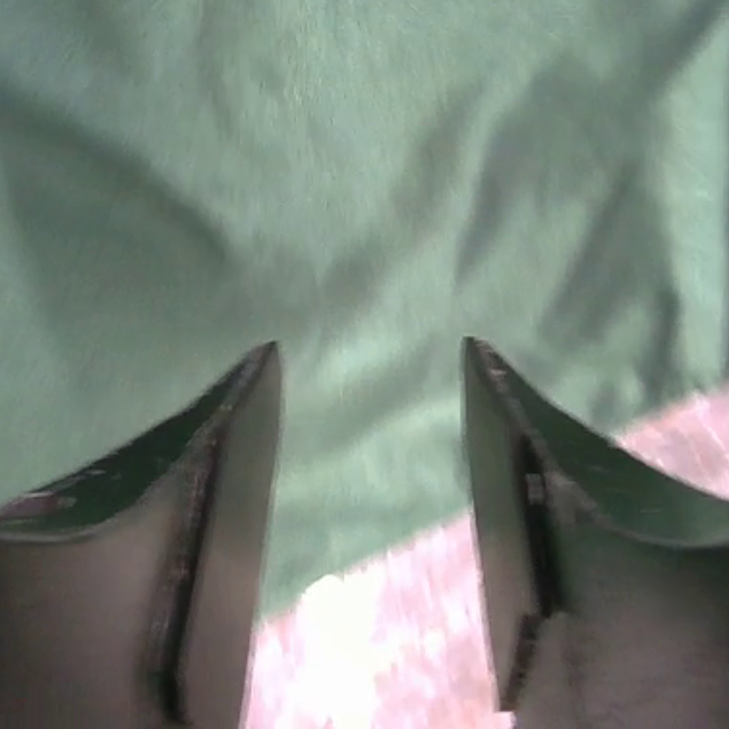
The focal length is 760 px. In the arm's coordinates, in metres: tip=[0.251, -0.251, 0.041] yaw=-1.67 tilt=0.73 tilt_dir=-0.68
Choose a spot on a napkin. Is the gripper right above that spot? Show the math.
Napkin: pixel (233, 91)
Going straight down, the gripper lands at: (316, 317)
Gap right in the picture: about -0.017 m
Gap up in the picture: about 0.051 m
Picture right, in the arm's axes = (cos(yaw), sin(yaw)) = (cos(-1.67), sin(-1.67)) = (-0.099, -0.995)
Picture up, in the arm's axes = (-sin(yaw), cos(yaw)) = (0.995, -0.099)
Move = gap right * picture right + gap up * picture up = -0.017 * (-0.099, -0.995) + 0.051 * (0.995, -0.099) = (0.052, 0.012) m
New position = tip + move = (0.251, -0.251) + (0.052, 0.012) = (0.303, -0.239) m
Distance to move = sqrt(0.052^2 + 0.012^2) = 0.053 m
Lined up (within 0.02 m)? 0.053 >= 0.02, so no
